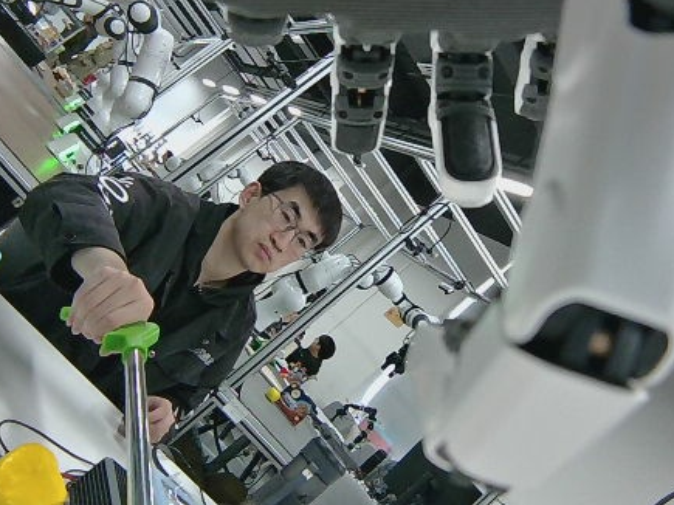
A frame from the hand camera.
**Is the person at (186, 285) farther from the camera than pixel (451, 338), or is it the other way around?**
The person at (186, 285)

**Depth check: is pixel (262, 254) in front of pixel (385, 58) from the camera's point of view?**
Nope

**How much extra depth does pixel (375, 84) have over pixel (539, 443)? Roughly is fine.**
Approx. 0.14m

